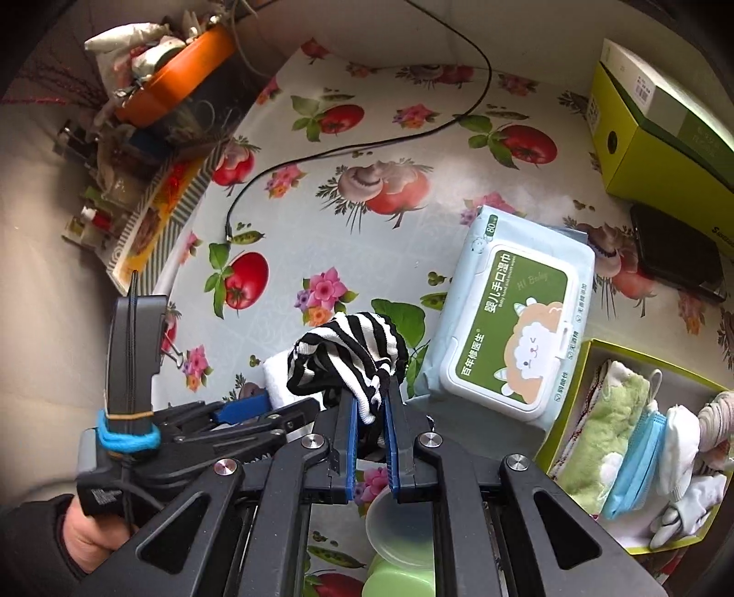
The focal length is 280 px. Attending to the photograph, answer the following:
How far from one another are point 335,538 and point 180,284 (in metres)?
0.360

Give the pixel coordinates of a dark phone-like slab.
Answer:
[674, 250]

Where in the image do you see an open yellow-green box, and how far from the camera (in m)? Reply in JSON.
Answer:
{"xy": [557, 441], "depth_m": 0.139}

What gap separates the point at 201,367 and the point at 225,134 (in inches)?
17.07

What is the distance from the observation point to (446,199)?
24.2 cm

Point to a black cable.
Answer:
(348, 147)

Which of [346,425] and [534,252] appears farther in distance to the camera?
[534,252]

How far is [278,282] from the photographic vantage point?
0.901ft

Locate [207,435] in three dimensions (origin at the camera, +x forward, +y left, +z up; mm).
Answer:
(128, 88, -68)

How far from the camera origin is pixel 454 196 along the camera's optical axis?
24.0cm

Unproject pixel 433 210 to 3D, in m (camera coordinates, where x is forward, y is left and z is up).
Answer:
(0.243, -0.061, 0.094)

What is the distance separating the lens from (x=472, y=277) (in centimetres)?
15.6

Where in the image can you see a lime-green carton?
(650, 162)

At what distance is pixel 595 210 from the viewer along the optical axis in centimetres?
19.3

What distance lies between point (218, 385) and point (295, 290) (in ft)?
0.447

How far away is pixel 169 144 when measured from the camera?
0.441m

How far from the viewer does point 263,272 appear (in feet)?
0.936

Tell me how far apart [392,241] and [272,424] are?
17.8cm

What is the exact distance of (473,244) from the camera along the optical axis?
0.544 feet

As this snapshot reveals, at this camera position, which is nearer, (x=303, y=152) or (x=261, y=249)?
(x=261, y=249)

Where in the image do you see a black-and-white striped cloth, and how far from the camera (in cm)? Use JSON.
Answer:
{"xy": [348, 354], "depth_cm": 11.5}

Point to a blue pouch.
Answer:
(635, 464)

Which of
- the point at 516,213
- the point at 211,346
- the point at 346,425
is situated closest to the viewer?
the point at 346,425
